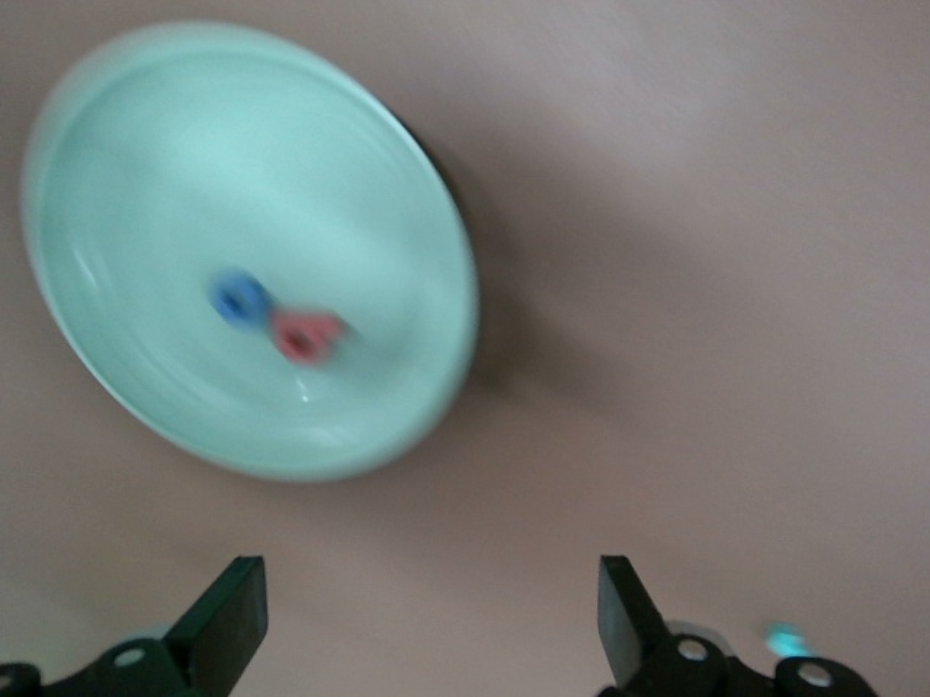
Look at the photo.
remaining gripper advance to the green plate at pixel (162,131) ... 9.0 cm
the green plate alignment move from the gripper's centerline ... 12.3 cm to the left; 15.1 cm up
